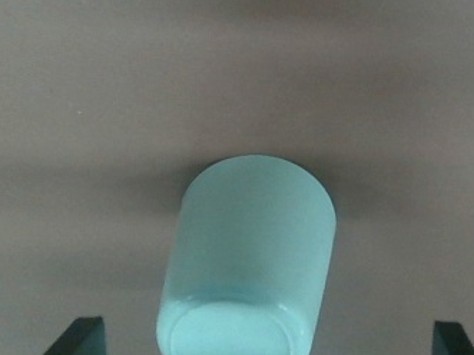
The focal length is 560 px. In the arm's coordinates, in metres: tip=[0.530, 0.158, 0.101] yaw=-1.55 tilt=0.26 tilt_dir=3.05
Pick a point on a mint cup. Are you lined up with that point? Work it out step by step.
Mint cup: at (247, 274)
Spot straight below the gripper: (283, 262)
Offset right in the image ≈ -0.012 m
Offset up in the image ≈ 0.001 m
Image right, in the arm's axes = (cos(yaw), sin(yaw)) = (cos(-1.55), sin(-1.55)) = (0.021, -1.000)
Image up, in the arm's axes = (-sin(yaw), cos(yaw)) = (1.000, 0.021)
Move = offset right × image right + offset up × image up = -0.012 × (0.021, -1.000) + 0.001 × (1.000, 0.021) = (0.001, 0.012) m
New position = tip + move = (0.530, 0.158) + (0.001, 0.012) = (0.531, 0.170) m
Length of the move = √(0.001² + 0.012²) = 0.012 m
Lined up (within 0.02 m)? 0.012 < 0.02, so yes
